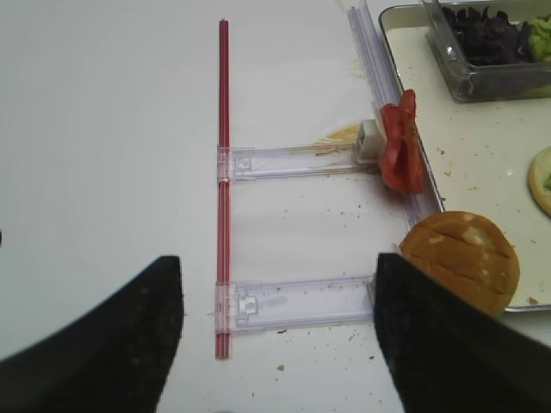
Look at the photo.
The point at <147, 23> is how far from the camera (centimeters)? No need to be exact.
53
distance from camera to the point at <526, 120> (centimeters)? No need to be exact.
43
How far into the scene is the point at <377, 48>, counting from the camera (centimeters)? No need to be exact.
49
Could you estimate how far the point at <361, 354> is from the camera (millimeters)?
310
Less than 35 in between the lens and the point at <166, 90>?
yes
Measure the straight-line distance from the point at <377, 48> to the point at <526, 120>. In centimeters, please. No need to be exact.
18
